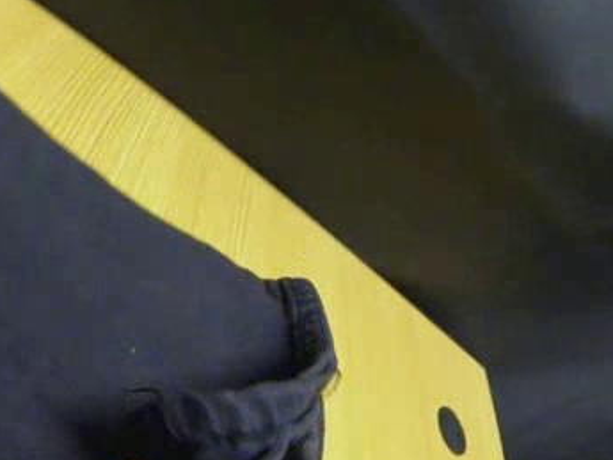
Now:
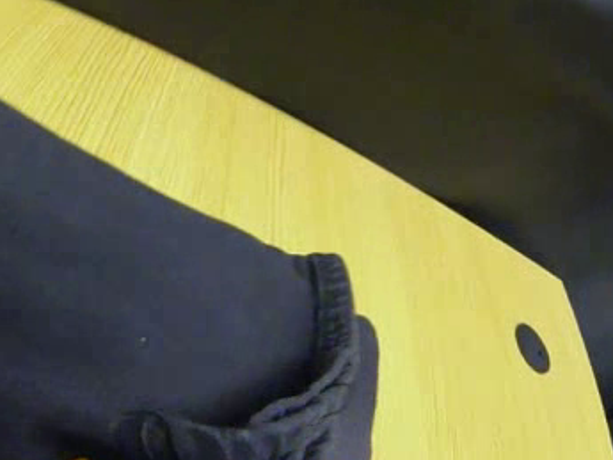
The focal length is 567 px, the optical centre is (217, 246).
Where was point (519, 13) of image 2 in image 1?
[506, 110]
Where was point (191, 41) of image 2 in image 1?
[181, 83]
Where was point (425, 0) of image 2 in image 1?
[420, 84]
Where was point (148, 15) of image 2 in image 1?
[146, 49]
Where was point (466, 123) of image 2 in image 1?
[427, 207]
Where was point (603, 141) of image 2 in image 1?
[554, 241]
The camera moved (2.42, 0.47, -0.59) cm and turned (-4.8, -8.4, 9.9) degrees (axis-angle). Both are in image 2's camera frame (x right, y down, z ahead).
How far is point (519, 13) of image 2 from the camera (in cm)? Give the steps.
Same point in image 1: (506, 110)
Lens distortion: too large to triangulate
Depth ≈ 32.9 cm
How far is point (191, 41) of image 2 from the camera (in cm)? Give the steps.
Same point in image 1: (181, 83)
Lens distortion: too large to triangulate
Depth ≈ 38.6 cm
